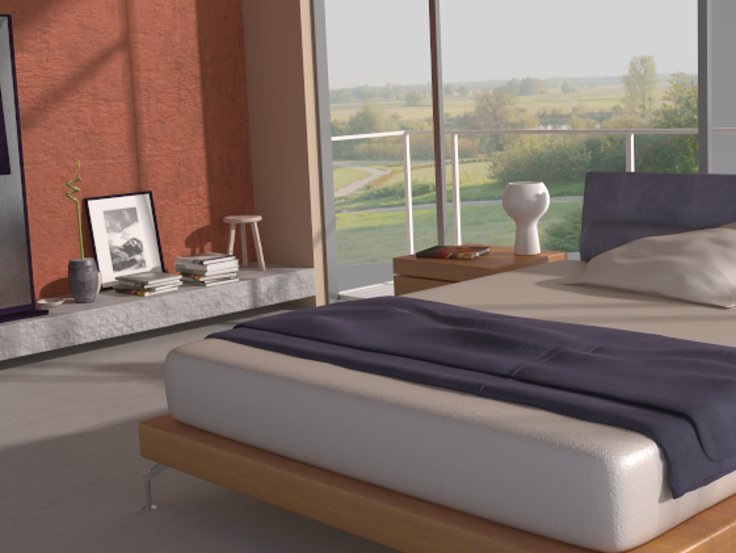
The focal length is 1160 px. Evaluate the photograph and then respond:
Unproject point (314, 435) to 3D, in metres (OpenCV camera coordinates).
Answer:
(-0.15, 0.45, 3.33)

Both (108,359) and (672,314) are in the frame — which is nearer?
(672,314)

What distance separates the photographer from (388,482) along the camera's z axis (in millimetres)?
3142

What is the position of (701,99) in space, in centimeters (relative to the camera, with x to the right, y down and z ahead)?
(153, -81, 534)

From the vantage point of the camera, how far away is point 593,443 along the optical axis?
2.70m

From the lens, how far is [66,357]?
6378 millimetres

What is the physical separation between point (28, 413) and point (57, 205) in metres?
1.79

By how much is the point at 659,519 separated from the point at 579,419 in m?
0.30

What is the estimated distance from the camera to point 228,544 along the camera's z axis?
3.66 m

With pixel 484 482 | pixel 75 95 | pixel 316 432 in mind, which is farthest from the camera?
pixel 75 95

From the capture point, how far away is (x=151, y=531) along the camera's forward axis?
3.80 m

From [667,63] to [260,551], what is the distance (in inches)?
882

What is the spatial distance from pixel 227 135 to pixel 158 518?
4007 millimetres

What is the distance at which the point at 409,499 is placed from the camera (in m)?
3.10

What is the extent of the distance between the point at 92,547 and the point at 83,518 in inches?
10.9

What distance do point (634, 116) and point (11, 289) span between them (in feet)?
66.1

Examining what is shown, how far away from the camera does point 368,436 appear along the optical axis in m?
3.16

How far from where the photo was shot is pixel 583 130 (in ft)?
22.2

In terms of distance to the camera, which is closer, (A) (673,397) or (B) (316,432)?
(A) (673,397)

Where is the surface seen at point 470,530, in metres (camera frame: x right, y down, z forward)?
(0.25, 0.62, 2.89)

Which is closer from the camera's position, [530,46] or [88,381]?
[88,381]

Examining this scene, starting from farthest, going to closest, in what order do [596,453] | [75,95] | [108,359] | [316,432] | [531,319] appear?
[75,95], [108,359], [531,319], [316,432], [596,453]

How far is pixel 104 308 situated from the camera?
20.8 ft
